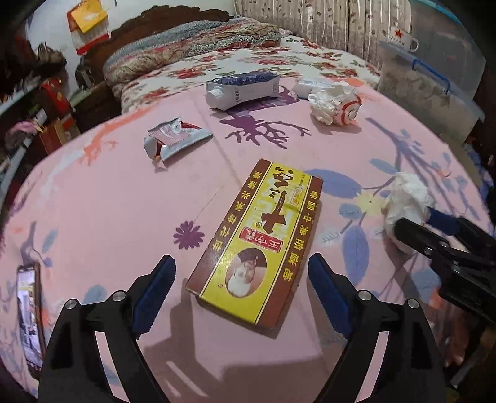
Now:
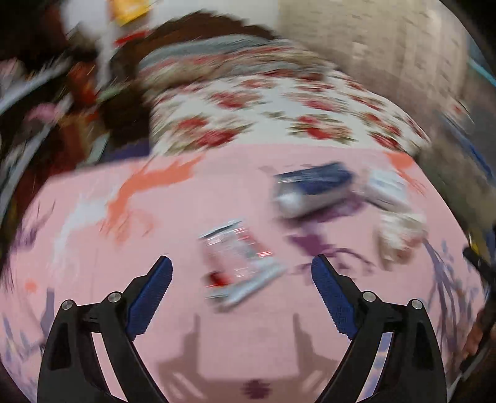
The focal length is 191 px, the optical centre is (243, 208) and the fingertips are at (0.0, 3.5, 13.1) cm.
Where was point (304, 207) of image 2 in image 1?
[230, 96]
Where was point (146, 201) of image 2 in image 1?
[113, 134]
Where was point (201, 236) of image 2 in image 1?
[147, 132]
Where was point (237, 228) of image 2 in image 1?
[176, 122]
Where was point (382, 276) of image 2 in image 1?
[321, 138]
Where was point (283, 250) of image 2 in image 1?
[215, 127]
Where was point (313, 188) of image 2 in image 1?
[238, 81]
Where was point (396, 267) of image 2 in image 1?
[338, 133]
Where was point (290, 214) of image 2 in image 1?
[217, 101]
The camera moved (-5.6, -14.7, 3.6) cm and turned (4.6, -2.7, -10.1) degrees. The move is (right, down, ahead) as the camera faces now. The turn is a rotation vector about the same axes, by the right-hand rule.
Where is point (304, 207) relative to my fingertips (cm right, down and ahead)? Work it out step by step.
Match in image 1: (230, 96)
Lens distortion: too large to triangulate
Depth ≈ 22.5 cm
Right of the camera ≈ 7.6 cm
Down from the camera ≈ -0.1 cm
From the fingertips = (right, down, depth) - fingertips = (7.6, -0.1, 22.5) - (0.0, 3.5, 13.1) = (7.6, -3.6, 9.4) cm
Would closing now pinch that exact spot? no
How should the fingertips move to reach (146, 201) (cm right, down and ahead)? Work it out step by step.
Match in image 1: (113, 134)
Lens distortion: too large to triangulate
Depth ≈ 26.8 cm
Right of the camera ≈ -14.9 cm
Down from the camera ≈ -1.1 cm
From the fingertips = (right, down, depth) - fingertips = (-14.9, -1.1, 26.8) - (0.0, 3.5, 13.1) = (-14.9, -4.6, 13.7) cm
Would closing now pinch that exact spot? no
